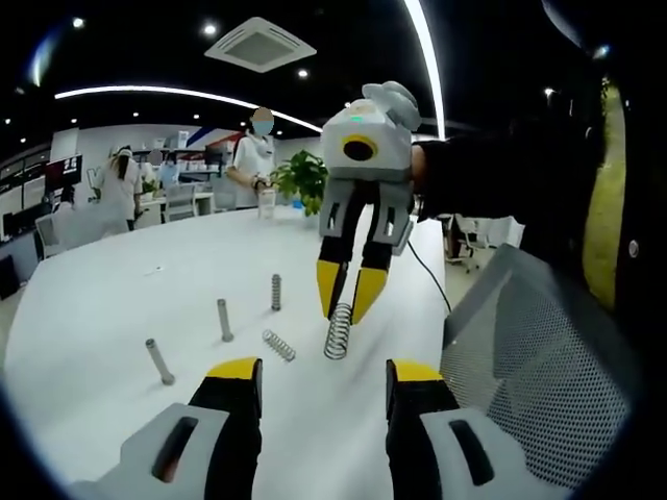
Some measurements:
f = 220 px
The spot at pixel <377, 408> to the spot at pixel <415, 320>, how far?
1. 32.8 cm
2. 18.7 cm
3. 10.7 cm
2.
The spot at pixel <184, 136> to the spot at pixel <283, 140>, how far?
1. 71.6 cm
2. 113.5 cm
3. 180.0 cm
4. 285.4 cm
4.
The spot at pixel <478, 278> to the spot at pixel <332, 178>, how far?
1. 28.6 cm
2. 14.2 cm
1.
From where this photo was taken, how far away is the spot at pixel <377, 408>?
1. 1.9 cm
2. 4.0 cm
3. 8.4 cm
4. 17.7 cm
4.
How far does the spot at pixel <478, 278> lie from the point of view of this shot?
1. 200.4 cm
2. 56.9 cm
3. 106.8 cm
4. 30.3 cm
4.
From this vantage point, how far off is the spot at pixel <283, 140>?
1. 564.3 cm
2. 1113.5 cm
3. 401.7 cm
4. 792.6 cm
1.
How far does the spot at pixel <332, 178> lie from the point of view of this shot?
1. 20.4 cm
2. 11.1 cm
1.
closer one? the spot at pixel <470, 260> / the spot at pixel <184, 136>
1. the spot at pixel <470, 260>
2. the spot at pixel <184, 136>
1.
